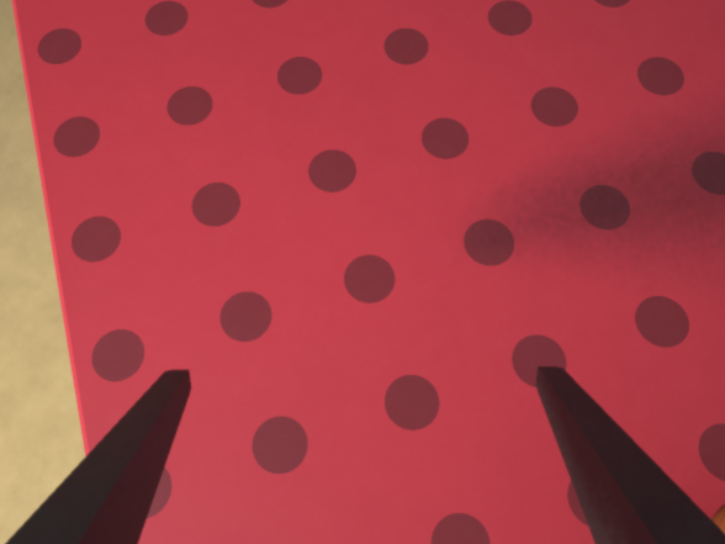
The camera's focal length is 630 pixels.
the point at (302, 47) in-plane end effector correction: Left: 0.022 metres, then up: 0.060 metres
distance from fingertips to the point at (433, 521): 0.066 metres
required lateral move for the point at (495, 389): Right
the point at (302, 47) ahead of fingertips along the gripper's axis: 0.128 metres
Up/down (gripper camera) from the gripper axis to the point at (495, 389): Down
the point at (495, 389) distance along gripper axis: 0.044 metres
